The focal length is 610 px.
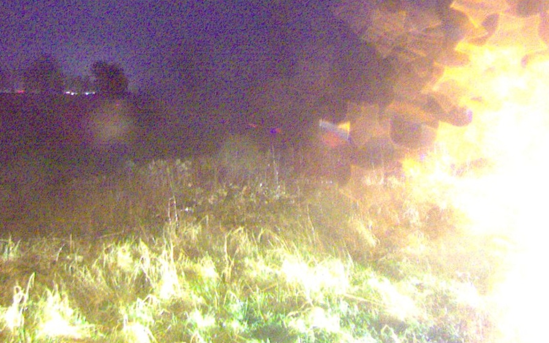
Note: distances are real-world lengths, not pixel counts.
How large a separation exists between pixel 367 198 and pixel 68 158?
3778 centimetres

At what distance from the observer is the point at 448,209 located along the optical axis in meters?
7.91

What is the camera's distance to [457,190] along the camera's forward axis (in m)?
9.30

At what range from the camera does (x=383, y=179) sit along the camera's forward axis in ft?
38.4

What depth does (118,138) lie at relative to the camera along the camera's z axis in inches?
2579

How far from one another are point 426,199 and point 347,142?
2134 inches

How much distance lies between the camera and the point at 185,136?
68.3 metres

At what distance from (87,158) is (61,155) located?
101 inches

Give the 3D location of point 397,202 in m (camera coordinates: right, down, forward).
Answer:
(1.53, 0.37, 8.40)

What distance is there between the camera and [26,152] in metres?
46.8

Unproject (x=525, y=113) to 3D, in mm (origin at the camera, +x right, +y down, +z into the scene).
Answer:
(11138, -2659, 30103)

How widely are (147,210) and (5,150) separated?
41697mm

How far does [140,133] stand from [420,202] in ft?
228

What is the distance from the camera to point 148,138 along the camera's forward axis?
2578 inches

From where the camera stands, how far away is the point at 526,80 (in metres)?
29.6

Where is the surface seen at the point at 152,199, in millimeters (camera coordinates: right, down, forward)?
(-2351, 535, 11528)

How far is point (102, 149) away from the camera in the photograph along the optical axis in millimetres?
52453

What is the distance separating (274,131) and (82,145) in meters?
31.1
